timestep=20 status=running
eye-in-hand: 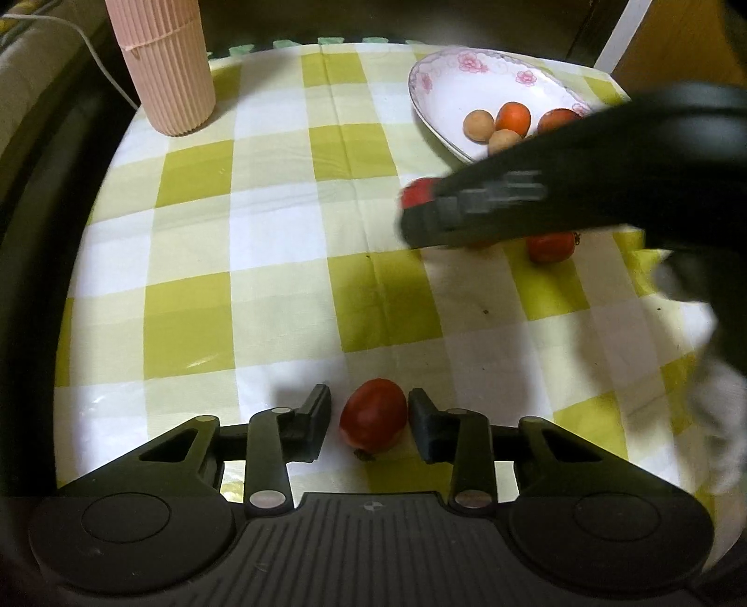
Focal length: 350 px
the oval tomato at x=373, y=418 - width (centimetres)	3
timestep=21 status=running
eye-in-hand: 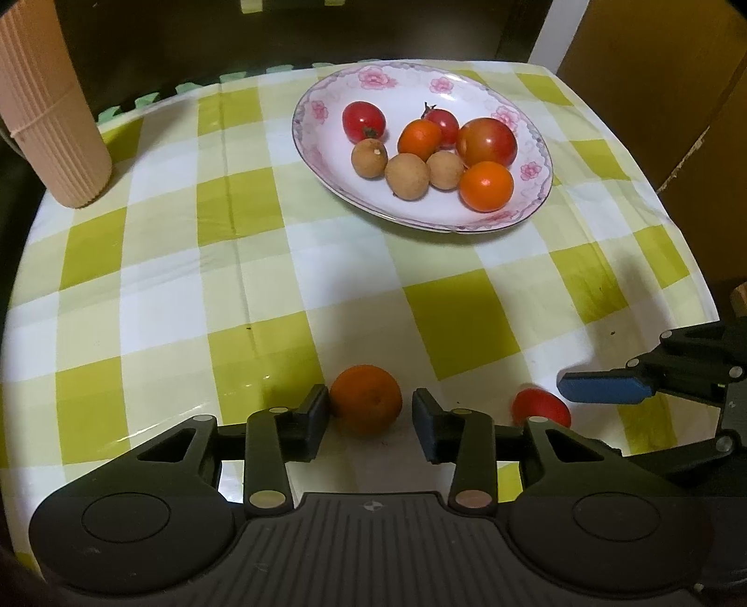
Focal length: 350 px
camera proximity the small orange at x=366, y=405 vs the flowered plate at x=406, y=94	small orange
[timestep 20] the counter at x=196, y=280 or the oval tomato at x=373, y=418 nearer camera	oval tomato
